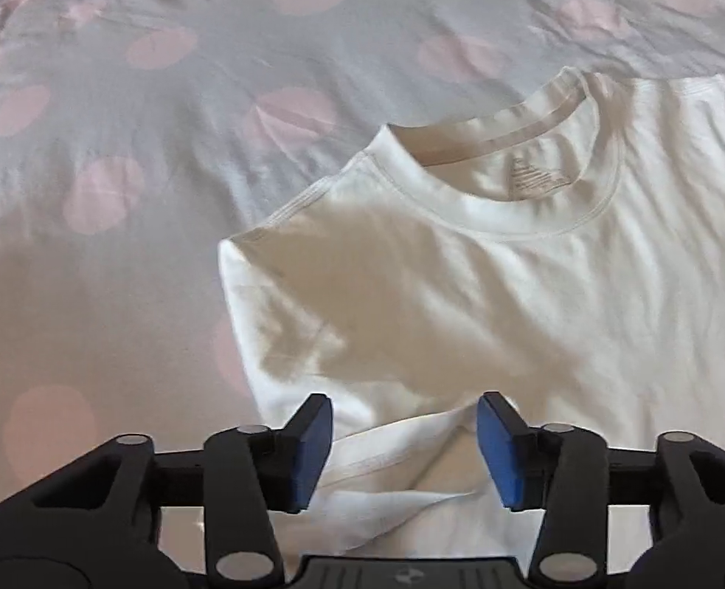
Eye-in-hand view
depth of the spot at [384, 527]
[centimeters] roughly 24.5 centimeters
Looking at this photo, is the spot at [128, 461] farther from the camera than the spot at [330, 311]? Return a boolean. false
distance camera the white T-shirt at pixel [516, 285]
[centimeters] roughly 30.7 centimeters
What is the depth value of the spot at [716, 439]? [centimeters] roughly 25.0 centimeters
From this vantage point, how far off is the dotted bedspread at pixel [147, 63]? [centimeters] roughly 44.9 centimeters
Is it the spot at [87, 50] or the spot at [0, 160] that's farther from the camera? the spot at [87, 50]
